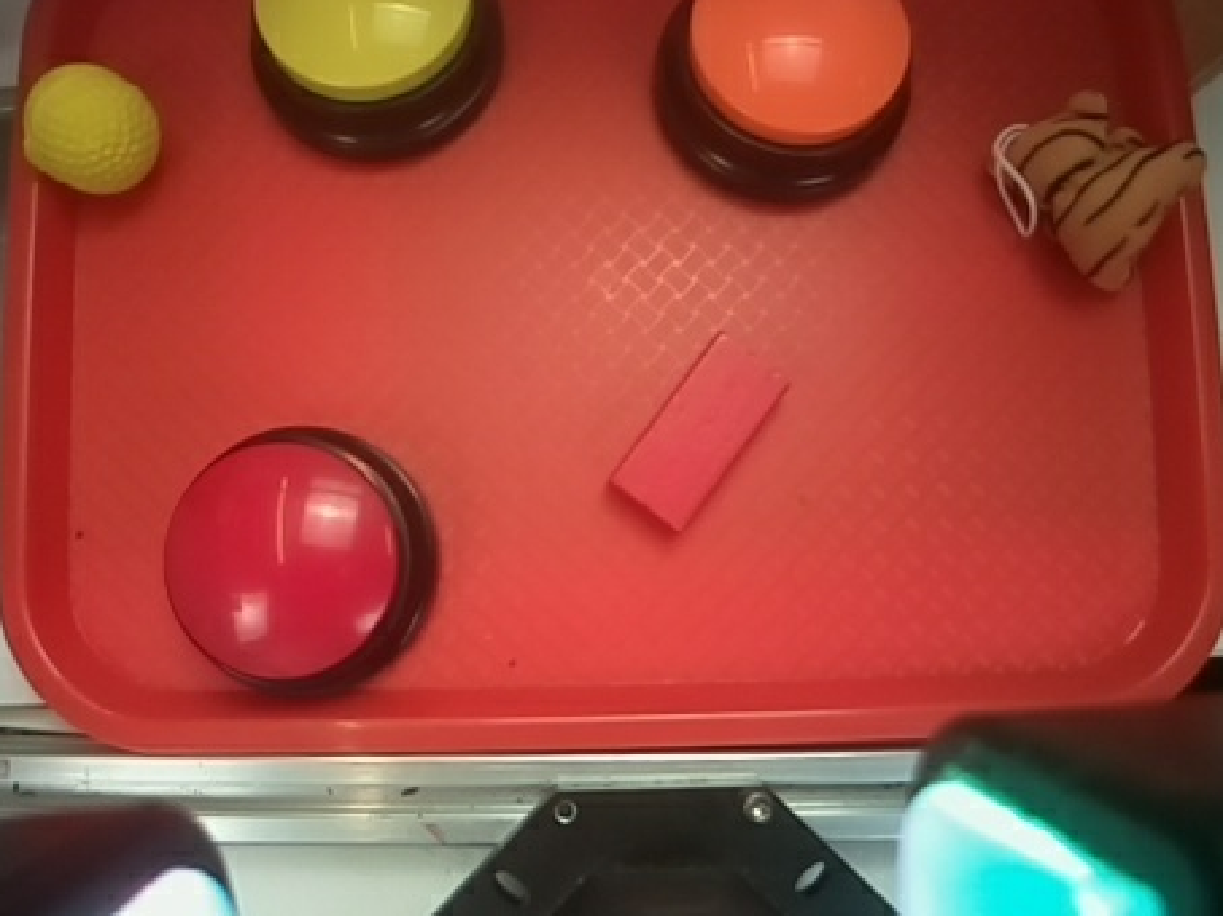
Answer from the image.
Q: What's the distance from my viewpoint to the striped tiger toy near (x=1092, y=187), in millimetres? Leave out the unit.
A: 271
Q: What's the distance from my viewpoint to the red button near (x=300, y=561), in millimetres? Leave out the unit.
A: 261
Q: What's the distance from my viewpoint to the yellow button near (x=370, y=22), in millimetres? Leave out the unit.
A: 268
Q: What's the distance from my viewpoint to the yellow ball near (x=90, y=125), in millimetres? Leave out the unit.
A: 270
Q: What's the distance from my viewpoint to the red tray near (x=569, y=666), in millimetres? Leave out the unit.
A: 292
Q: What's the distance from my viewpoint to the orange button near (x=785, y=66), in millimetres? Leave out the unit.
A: 267
